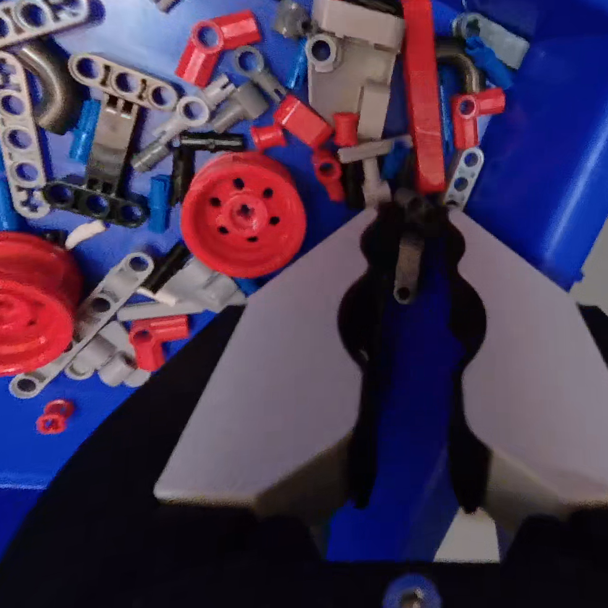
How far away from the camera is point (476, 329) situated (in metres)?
0.10

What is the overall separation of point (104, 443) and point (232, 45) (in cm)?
9.6

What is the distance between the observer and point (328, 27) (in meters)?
0.12

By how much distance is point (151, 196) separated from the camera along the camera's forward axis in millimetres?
143

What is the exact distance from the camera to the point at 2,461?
184 mm

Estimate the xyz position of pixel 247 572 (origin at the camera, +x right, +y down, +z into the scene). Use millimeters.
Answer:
(-5, 28, 58)

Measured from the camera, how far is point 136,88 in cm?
13.0

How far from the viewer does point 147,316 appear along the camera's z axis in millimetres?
160

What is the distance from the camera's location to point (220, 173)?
130 millimetres

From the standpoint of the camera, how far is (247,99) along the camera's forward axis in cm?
13.1

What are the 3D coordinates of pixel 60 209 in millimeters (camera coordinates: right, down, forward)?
(-59, -25, 142)

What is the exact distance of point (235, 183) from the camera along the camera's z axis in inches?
5.38

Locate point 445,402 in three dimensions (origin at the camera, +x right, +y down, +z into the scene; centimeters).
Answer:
(4.2, 2.8, 14.0)
